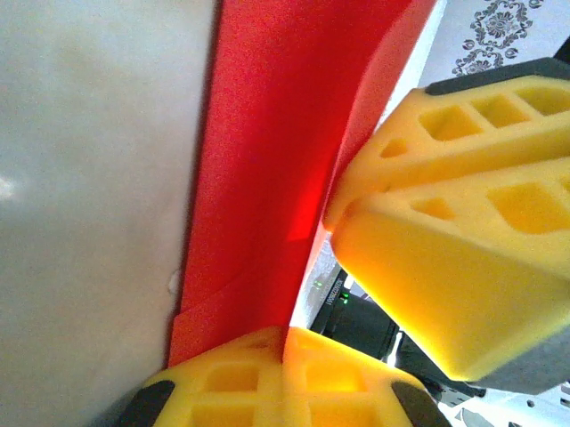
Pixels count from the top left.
The paper near (259, 160) sits 59 mm from the camera.
The depth of the point at (446, 407) is 318 mm.
The distance between the lens and the point at (475, 163) is 68 mm.
The point at (548, 14) appears at a camera distance of 436 mm.
The picture puts the point at (281, 189) at a depth of 66 mm.
Relative to the camera, the point at (101, 339) sits at a depth of 48 mm.
distance from the point at (271, 175) to the paper near (259, 160) is roughly 5 mm
